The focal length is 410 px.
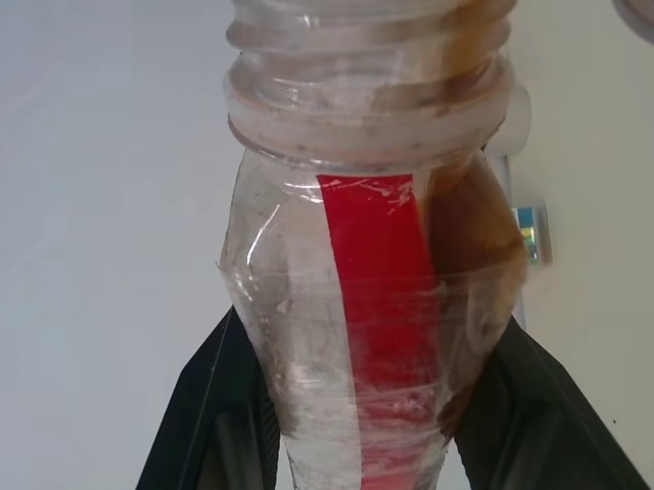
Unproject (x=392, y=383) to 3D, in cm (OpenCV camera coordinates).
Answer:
(1.0, 2.2, 6.6)

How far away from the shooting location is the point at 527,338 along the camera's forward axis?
0.071 metres

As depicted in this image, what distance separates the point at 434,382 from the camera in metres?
0.069

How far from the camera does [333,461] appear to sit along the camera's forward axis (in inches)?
2.88

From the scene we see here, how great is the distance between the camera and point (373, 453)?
71mm

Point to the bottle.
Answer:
(372, 307)

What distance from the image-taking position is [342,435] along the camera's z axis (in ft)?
0.227

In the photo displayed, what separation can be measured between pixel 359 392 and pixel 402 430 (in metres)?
0.011

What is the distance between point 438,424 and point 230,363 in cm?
3.9

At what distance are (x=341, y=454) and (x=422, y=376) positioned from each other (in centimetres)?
2.1

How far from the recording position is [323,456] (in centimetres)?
7.3

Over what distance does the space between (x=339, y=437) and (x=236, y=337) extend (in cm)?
2.5

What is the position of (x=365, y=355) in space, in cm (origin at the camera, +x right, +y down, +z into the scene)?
(0.6, 1.7, 6.3)

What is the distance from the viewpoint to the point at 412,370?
0.212ft

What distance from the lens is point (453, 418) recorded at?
7.4cm
